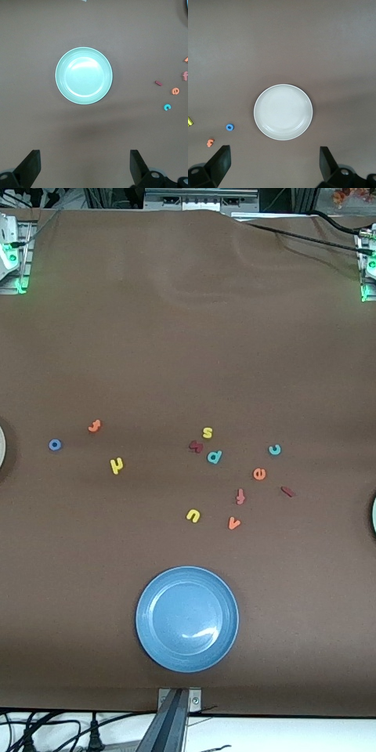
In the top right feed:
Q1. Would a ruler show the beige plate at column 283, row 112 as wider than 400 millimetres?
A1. no

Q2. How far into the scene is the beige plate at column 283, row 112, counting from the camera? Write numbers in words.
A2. five hundred thirty-one millimetres

